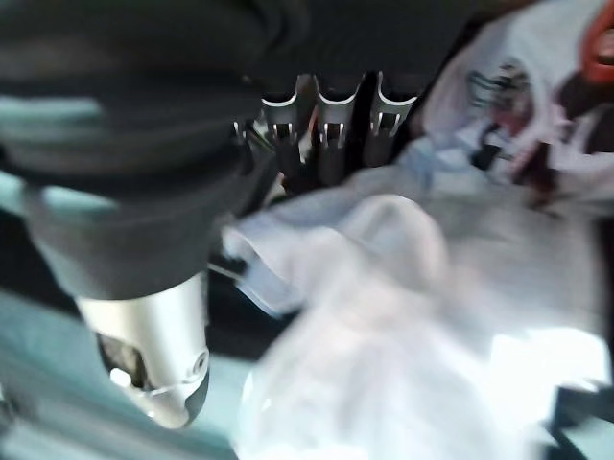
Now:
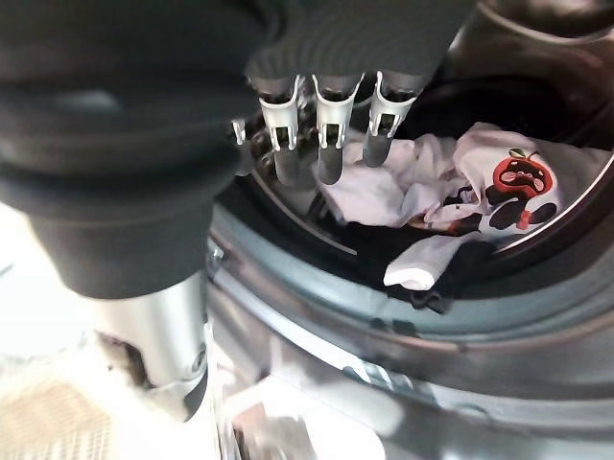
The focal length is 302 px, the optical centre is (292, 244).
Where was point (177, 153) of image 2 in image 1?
on the gripper
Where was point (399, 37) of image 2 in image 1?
on the gripper
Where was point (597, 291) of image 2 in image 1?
out of view
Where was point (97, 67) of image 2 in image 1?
on the gripper
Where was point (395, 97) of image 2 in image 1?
on the gripper
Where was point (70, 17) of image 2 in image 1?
on the gripper
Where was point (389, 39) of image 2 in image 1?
on the gripper
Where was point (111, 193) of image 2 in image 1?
on the gripper
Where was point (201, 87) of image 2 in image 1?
on the gripper
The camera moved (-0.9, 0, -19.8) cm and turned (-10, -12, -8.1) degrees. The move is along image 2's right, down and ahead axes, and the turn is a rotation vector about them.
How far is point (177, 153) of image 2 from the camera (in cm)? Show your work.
In image 1: it moves with the camera, so can't triangulate
Estimated depth ~ 5.4 cm
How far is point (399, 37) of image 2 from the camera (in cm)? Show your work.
In image 1: it moves with the camera, so can't triangulate
Estimated depth ~ 6.5 cm
